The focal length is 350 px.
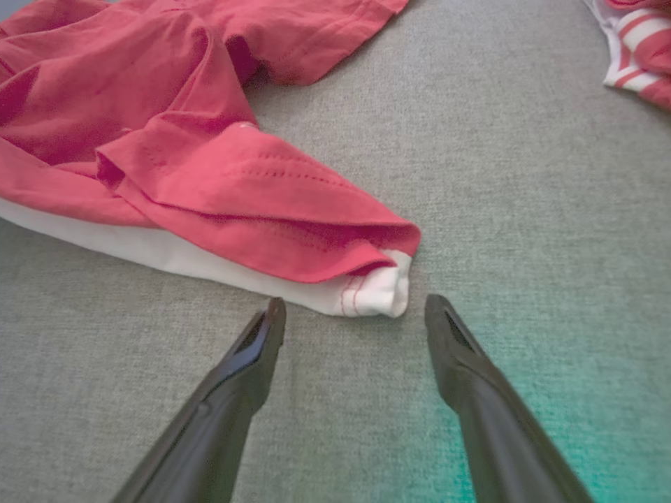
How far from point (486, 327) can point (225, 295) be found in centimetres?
8.7

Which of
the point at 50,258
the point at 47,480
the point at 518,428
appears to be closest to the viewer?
the point at 518,428

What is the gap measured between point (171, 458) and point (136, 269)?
0.10m

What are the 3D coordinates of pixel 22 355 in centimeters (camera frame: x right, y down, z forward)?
(-12.0, 4.0, 12.9)

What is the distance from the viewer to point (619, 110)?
0.13m

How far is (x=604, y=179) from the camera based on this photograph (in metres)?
0.12

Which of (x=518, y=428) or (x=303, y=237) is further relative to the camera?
(x=303, y=237)

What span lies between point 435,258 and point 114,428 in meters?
0.12

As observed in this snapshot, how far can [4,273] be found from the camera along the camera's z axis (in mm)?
156

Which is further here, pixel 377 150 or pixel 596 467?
pixel 377 150

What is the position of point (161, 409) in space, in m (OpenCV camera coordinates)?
(-0.054, 0.049, 0.106)

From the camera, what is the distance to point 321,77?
0.19m

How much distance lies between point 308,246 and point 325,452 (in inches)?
2.38

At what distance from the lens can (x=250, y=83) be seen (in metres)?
0.20

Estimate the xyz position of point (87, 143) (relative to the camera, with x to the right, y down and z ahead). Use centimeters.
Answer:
(-11.7, -5.1, 16.8)

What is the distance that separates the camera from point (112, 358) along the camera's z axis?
0.12 metres

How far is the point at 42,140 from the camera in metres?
0.16

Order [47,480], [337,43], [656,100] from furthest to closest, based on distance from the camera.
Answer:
[337,43] → [656,100] → [47,480]

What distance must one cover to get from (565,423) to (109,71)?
0.703ft

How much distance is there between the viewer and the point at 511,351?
9.3 cm

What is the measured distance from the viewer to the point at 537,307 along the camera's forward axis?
0.10 metres

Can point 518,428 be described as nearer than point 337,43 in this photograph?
Yes

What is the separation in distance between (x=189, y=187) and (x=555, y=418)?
12.8 cm
